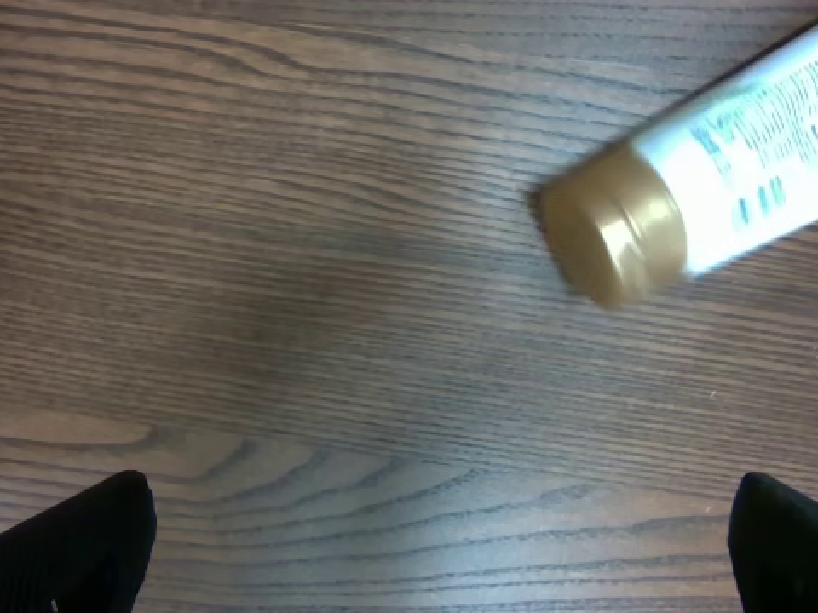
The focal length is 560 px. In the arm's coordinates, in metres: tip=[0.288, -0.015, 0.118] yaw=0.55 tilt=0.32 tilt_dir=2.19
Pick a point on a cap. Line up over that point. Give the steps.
Cap: pixel (614, 223)
Where the gripper would land: (438, 348)
Gap right in the image ≈ 0.055 m
Gap up in the image ≈ 0.050 m
Image right, in the arm's axes = (cos(yaw), sin(yaw)) = (cos(0.55), sin(0.55)) = (0.853, 0.523)
Image up, in the arm's axes = (-sin(yaw), cos(yaw)) = (-0.523, 0.853)
Move = gap right * image right + gap up * image up = 0.055 * (0.853, 0.523) + 0.050 * (-0.523, 0.853) = (0.021, 0.071) m
Goal = tip + move = (0.288, -0.015) + (0.021, 0.071) = (0.309, 0.056) m
Length of the move = sqrt(0.021^2 + 0.071^2) = 0.074 m
Lined up already (within 0.02 m)? 0.074 >= 0.02, so no
